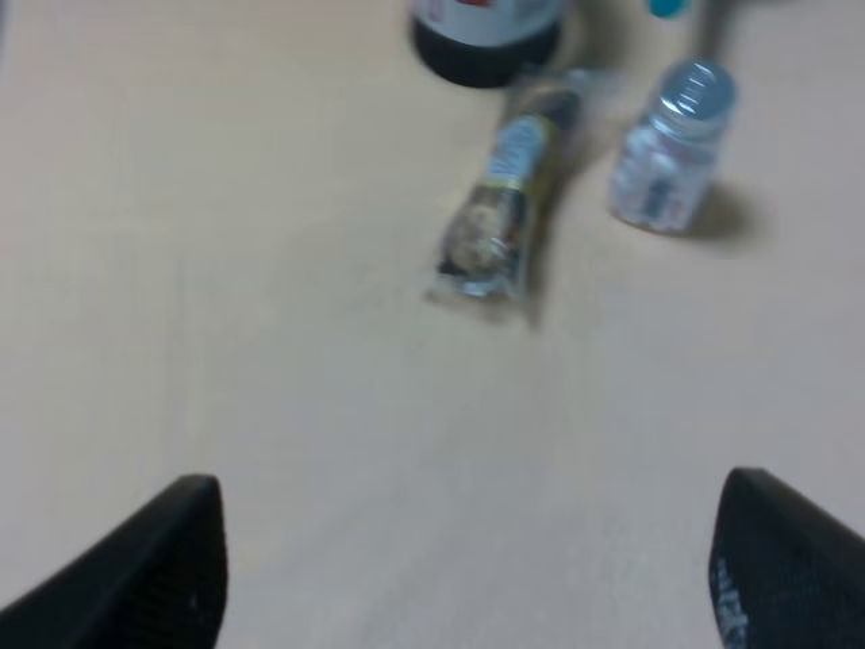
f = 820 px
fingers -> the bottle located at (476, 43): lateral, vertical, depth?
1.7 cm to the right, 4.6 cm up and 32.2 cm forward in the gripper frame.
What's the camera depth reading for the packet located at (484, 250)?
That's 35.6 cm.
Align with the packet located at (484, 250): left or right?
I'd say right.
